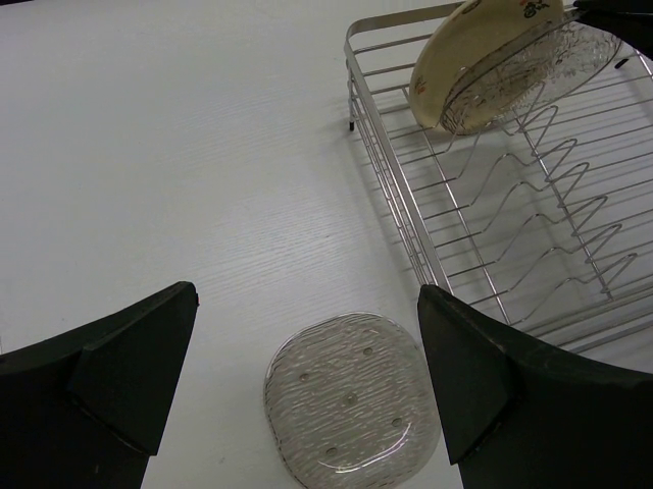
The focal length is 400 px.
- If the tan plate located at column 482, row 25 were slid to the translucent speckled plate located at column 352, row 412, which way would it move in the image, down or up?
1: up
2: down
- 2
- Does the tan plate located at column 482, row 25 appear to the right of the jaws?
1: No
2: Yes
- 2
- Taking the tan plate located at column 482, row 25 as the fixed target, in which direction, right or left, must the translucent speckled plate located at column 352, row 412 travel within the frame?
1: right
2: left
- 1
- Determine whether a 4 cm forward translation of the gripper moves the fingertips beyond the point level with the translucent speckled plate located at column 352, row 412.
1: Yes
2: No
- 1
